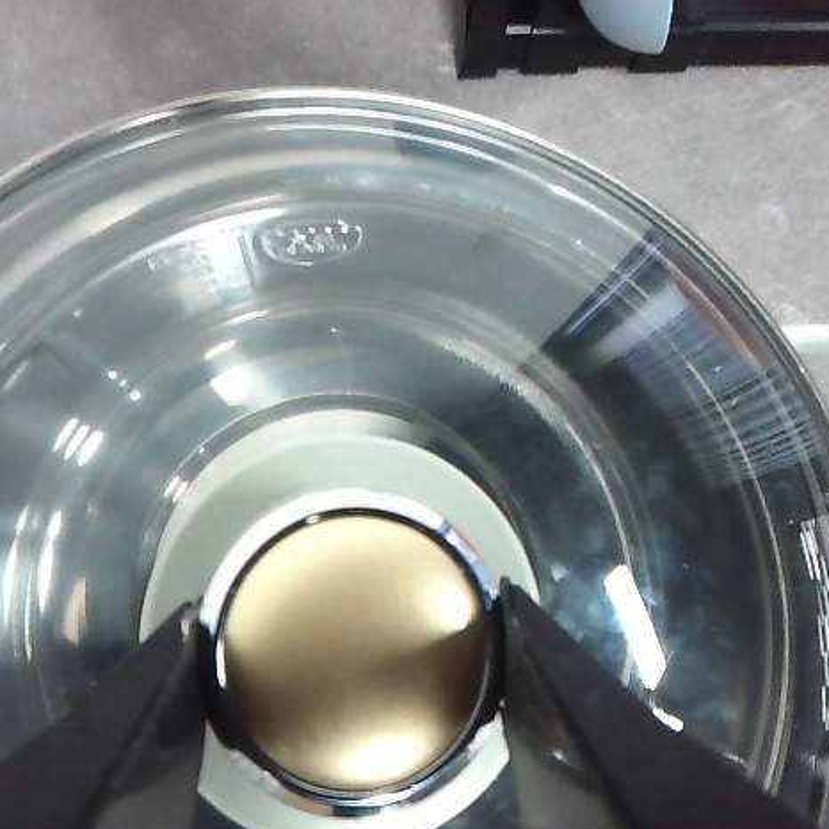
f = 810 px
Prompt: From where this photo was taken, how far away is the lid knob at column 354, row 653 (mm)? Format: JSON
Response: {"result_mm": 112}

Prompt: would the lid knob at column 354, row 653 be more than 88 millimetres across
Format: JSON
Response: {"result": false}

